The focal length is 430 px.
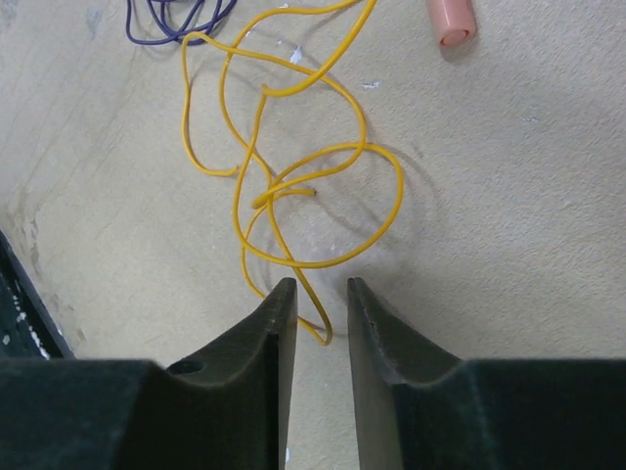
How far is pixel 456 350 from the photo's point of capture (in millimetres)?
138

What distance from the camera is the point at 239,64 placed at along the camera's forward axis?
0.614 feet

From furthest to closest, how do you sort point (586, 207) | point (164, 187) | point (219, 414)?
1. point (164, 187)
2. point (586, 207)
3. point (219, 414)

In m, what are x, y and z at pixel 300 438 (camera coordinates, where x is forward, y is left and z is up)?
(0.175, 0.005, -0.085)

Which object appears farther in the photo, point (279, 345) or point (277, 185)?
point (277, 185)

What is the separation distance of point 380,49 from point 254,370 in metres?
0.122

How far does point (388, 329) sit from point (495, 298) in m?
0.054

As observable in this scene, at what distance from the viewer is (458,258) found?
0.450 ft

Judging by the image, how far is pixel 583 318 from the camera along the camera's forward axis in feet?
0.386

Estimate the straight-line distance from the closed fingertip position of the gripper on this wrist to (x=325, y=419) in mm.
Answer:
59

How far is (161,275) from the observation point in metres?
0.222

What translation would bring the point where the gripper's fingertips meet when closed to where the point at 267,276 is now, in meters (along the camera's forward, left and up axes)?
(0.033, 0.022, 0.000)

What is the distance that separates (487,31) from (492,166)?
42 mm

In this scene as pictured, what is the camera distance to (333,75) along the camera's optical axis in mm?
161

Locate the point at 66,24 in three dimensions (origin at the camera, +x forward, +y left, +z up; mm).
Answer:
(265, 152, 129)

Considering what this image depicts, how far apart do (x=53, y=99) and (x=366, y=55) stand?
224mm

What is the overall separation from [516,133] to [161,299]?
0.596ft

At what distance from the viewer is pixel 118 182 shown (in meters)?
0.240

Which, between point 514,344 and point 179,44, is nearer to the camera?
point 514,344

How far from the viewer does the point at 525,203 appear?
12.5cm

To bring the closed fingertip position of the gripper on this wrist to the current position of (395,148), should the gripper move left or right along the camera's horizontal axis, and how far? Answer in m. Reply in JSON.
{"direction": "right", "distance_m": 0.026}

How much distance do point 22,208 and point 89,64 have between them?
0.123 meters

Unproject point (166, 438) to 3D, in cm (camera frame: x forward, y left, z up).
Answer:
(3.4, 1.2, -1.6)

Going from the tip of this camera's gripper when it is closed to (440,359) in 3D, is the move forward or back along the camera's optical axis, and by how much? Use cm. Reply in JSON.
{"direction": "back", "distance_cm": 7.2}

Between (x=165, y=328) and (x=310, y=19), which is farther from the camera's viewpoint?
(x=165, y=328)

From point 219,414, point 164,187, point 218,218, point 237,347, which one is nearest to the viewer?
point 219,414

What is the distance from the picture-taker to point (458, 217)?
13.7 centimetres
